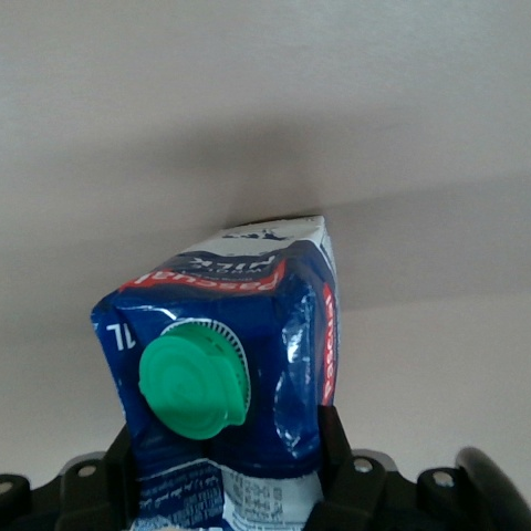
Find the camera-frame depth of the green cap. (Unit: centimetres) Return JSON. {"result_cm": 10.7}
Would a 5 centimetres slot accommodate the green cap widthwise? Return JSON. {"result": true}
